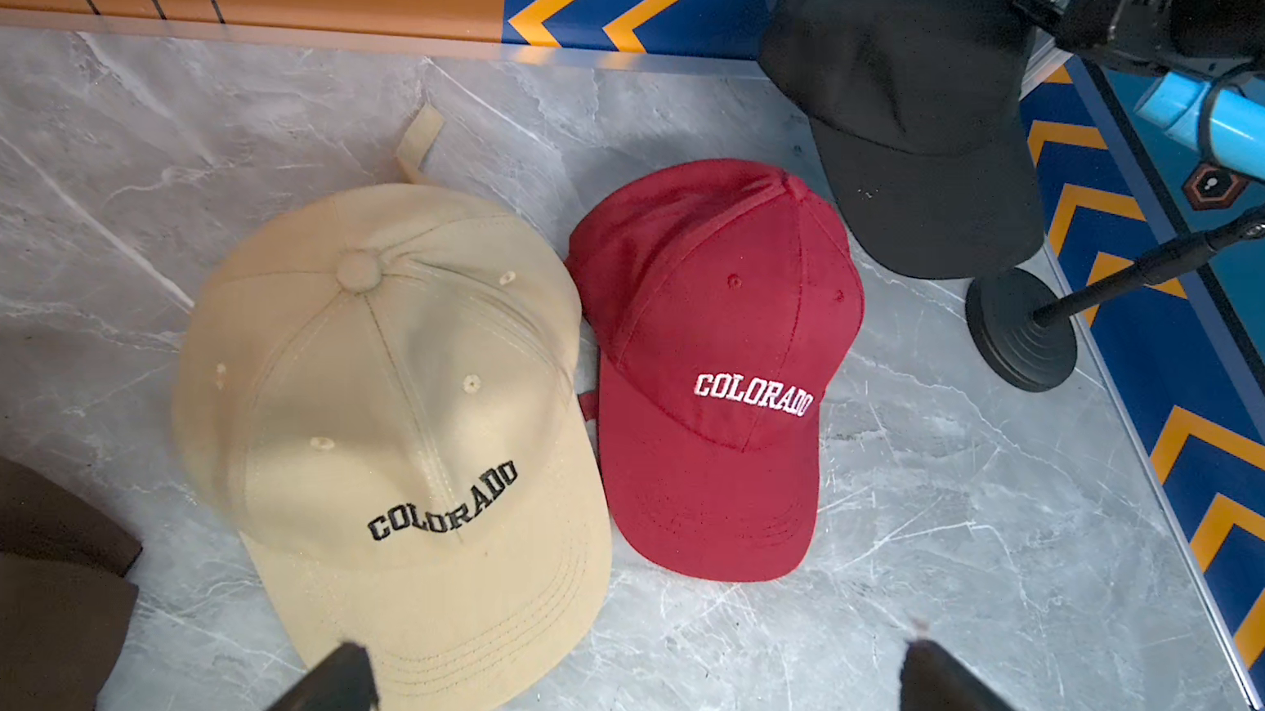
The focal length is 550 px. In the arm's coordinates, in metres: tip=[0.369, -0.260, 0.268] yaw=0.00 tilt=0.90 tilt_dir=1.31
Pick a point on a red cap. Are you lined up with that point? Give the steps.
Red cap: pixel (709, 263)
Where the gripper would land if lowered vertically: (509, 627)
Offset right in the image: about 0.087 m
Offset up in the image: about 0.178 m
Image right, in the arm's axes = (cos(yaw), sin(yaw)) = (cos(0.00), sin(0.00)) = (1.000, 0.000)
Image up, in the arm's axes = (-sin(yaw), cos(yaw)) = (0.000, 1.000)
Move = offset right * image right + offset up * image up = 0.087 * (1.000, 0.000) + 0.178 * (0.000, 1.000) = (0.087, 0.178) m
Goal = tip + move = (0.369, -0.260) + (0.087, 0.178) = (0.456, -0.082) m
Distance to move = sqrt(0.087^2 + 0.178^2) = 0.198 m
Lined up (within 0.02 m)? 0.198 >= 0.02, so no
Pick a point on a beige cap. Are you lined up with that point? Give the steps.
Beige cap: pixel (382, 434)
Where the gripper would land if lowered vertically: (509, 627)
Offset right in the image: about -0.065 m
Offset up in the image: about 0.068 m
Image right, in the arm's axes = (cos(yaw), sin(yaw)) = (cos(0.00), sin(0.00)) = (1.000, 0.000)
Image up, in the arm's axes = (-sin(yaw), cos(yaw)) = (0.000, 1.000)
Move = offset right * image right + offset up * image up = -0.065 * (1.000, 0.000) + 0.068 * (0.000, 1.000) = (-0.065, 0.068) m
Goal = tip + move = (0.369, -0.260) + (-0.065, 0.068) = (0.304, -0.192) m
Distance to move = sqrt((-0.065)^2 + 0.068^2) = 0.094 m
Lined up (within 0.02 m)? 0.094 >= 0.02, so no
